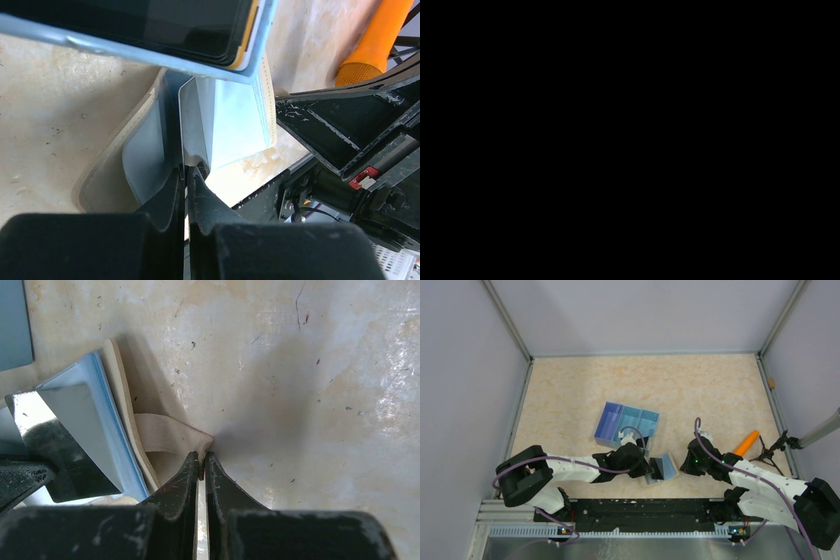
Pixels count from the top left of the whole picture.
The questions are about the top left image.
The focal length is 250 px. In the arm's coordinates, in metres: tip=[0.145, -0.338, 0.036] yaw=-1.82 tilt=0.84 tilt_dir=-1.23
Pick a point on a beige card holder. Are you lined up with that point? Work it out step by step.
Beige card holder: pixel (109, 175)
Going straight down, the gripper lands at: (160, 157)
Error right in the image ~ -0.042 m
Error up in the image ~ 0.011 m (as if seen from straight overhead; perspective puts the point's pixel below the landing spot)
Image right, in the arm's axes = (cos(yaw), sin(yaw)) = (cos(-1.82), sin(-1.82)) = (-0.247, -0.969)
Image up, in the arm's axes = (-sin(yaw), cos(yaw)) = (0.969, -0.247)
Move = error right * image right + error up * image up = -0.042 * (-0.247, -0.969) + 0.011 * (0.969, -0.247) = (0.021, 0.038) m
Target = tip + move = (0.145, -0.338) + (0.021, 0.038) = (0.166, -0.300) m
Distance to move = sqrt(0.021**2 + 0.038**2) = 0.043 m
Lined up (within 0.02 m)? 0.043 >= 0.02, so no
